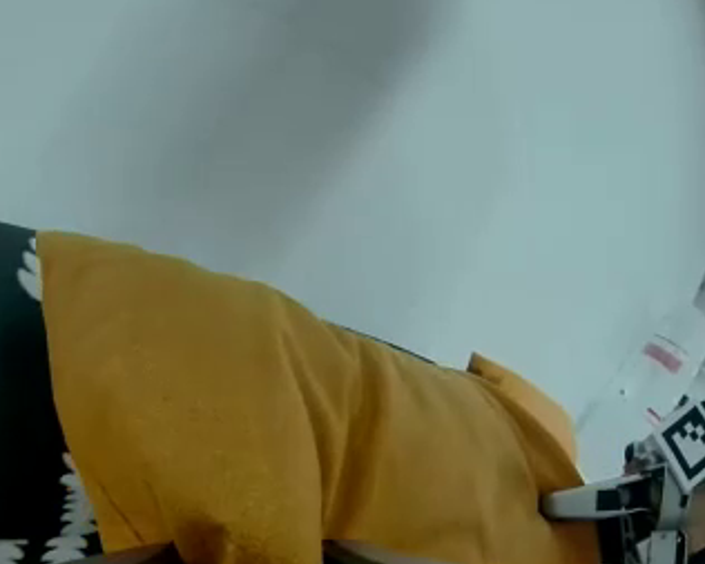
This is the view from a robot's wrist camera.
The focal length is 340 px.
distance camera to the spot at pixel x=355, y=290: 47 cm
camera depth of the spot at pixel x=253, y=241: 37 cm
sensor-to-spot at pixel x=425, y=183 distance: 48 cm
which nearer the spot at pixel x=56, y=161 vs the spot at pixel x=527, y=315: the spot at pixel x=56, y=161
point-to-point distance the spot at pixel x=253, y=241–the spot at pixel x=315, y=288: 11 cm
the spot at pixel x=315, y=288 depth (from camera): 44 cm
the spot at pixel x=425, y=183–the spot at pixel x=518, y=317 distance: 41 cm
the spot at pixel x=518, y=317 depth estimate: 73 cm
